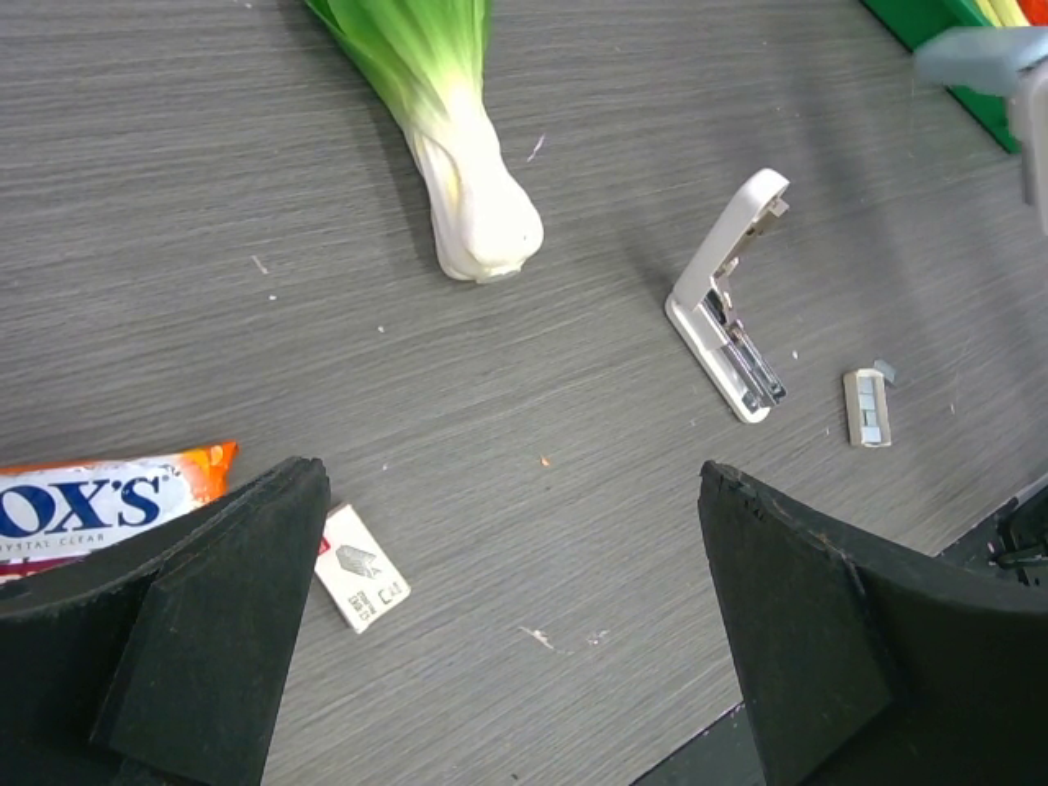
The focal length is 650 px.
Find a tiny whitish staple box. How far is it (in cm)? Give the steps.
Pixel: (365, 585)
Endpoints: (325, 587), (378, 549)
Size in the image = √((378 - 325)² + (587 - 549)²) = 65 px
Real size ≈ 2.9 cm
Depth = focal length × real size / size in the image = 650 × 2.9 / 65 = 29.0 cm
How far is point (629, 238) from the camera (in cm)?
42.6
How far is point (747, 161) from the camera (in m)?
0.49
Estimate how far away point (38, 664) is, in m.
0.06
